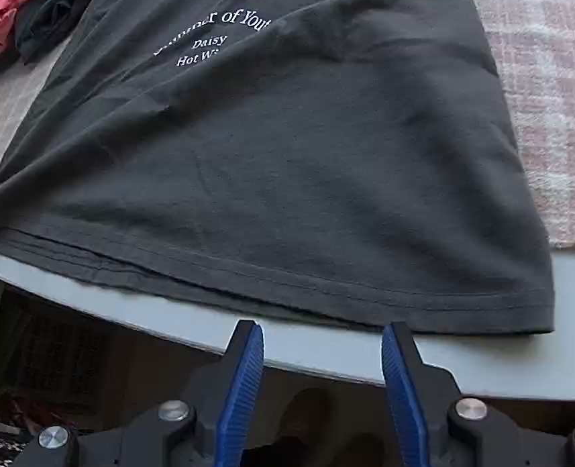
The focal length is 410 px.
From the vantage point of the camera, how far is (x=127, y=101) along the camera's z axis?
294mm

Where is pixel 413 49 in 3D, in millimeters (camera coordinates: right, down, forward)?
(74, -110, 220)

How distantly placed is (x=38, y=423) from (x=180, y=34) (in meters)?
1.001

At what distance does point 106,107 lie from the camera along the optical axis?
0.319 metres

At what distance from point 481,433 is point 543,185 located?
0.554 ft

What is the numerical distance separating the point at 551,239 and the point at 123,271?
0.254 metres

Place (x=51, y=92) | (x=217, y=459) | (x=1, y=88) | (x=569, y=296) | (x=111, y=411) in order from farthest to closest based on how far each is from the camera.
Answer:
(x=111, y=411)
(x=1, y=88)
(x=51, y=92)
(x=569, y=296)
(x=217, y=459)

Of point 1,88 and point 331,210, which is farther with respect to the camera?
point 1,88

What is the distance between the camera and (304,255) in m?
0.214

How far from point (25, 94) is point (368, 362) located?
501 mm

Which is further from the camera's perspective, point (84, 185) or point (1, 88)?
point (1, 88)

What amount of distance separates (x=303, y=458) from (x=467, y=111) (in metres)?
0.826

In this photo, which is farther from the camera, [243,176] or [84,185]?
[84,185]

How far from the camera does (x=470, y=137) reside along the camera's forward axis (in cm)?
18.6

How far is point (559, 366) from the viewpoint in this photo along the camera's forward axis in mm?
155

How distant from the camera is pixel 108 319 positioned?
25.6 centimetres

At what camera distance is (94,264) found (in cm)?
26.8

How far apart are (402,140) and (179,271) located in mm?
147

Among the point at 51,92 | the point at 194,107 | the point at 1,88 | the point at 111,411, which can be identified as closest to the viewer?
the point at 194,107

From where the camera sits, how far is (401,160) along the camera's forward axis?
0.682 ft

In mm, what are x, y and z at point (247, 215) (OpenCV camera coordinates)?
(-23, -10, 235)

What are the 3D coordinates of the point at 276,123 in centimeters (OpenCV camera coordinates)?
(-0.7, -6.7, 24.6)

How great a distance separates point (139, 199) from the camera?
266mm
